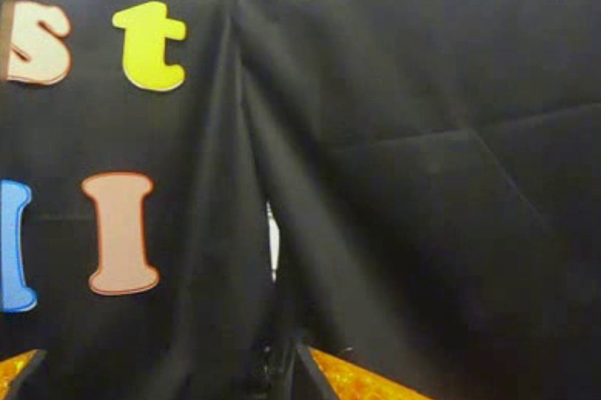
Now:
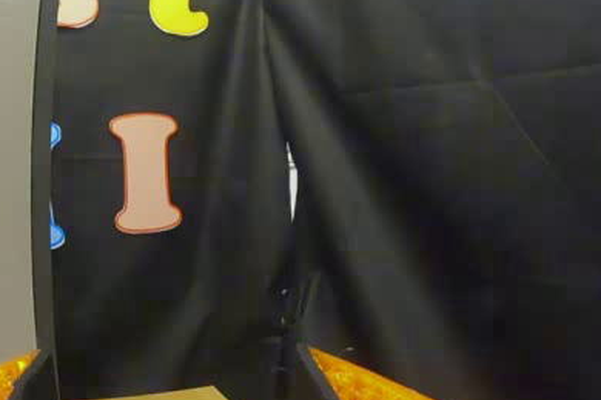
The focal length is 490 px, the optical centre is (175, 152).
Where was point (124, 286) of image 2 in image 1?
[98, 347]
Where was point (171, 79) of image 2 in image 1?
[147, 136]
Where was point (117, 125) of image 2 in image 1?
[91, 185]
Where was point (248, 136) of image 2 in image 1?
[228, 193]
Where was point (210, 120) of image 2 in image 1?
[187, 178]
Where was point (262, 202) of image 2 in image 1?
[243, 259]
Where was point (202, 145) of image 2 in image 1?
[180, 204]
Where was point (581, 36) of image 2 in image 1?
[570, 73]
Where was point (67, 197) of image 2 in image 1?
[37, 259]
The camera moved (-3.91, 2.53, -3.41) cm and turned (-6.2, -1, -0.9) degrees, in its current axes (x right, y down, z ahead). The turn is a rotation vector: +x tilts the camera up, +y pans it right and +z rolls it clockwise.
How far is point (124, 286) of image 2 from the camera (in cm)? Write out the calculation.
Same point in image 1: (98, 347)
Lens distortion: too large to triangulate
Depth ≈ 113.4 cm
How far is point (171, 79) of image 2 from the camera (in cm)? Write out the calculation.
Same point in image 1: (147, 136)
Lens distortion: too large to triangulate
Depth ≈ 122.2 cm
